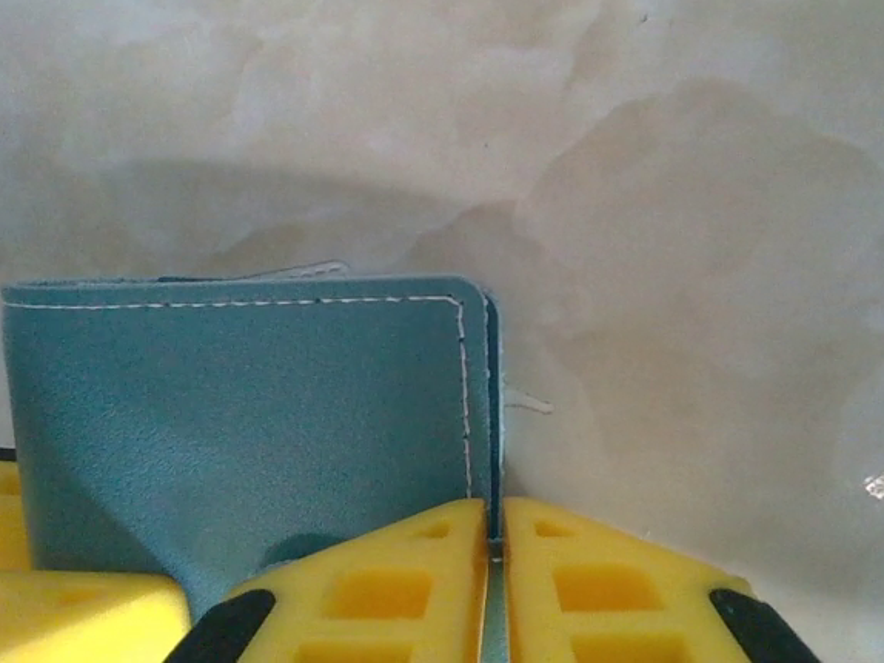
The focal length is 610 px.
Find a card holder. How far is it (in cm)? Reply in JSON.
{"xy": [214, 430], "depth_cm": 9.2}
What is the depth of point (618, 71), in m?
0.08
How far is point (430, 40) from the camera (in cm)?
8.8
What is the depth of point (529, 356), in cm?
9.5
